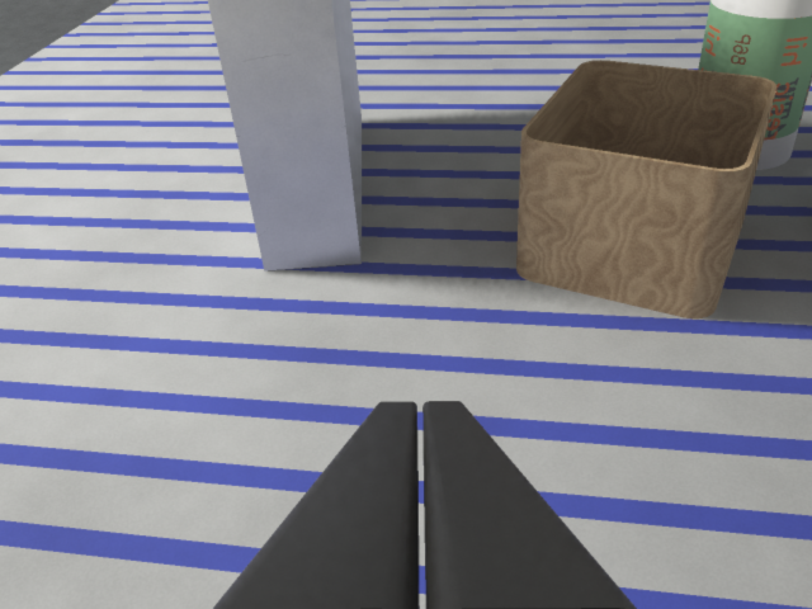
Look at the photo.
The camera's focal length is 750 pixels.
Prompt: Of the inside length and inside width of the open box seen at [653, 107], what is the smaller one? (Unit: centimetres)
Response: 7.1

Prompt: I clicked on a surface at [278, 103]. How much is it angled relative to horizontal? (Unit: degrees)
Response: 90

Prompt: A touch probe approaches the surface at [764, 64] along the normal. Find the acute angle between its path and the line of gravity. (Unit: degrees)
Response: 90

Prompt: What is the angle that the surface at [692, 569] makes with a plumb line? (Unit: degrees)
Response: 90

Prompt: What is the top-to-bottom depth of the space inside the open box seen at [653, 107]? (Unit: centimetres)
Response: 5.6

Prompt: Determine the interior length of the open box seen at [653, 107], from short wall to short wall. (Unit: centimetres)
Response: 8.0

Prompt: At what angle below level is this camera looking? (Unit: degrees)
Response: 37

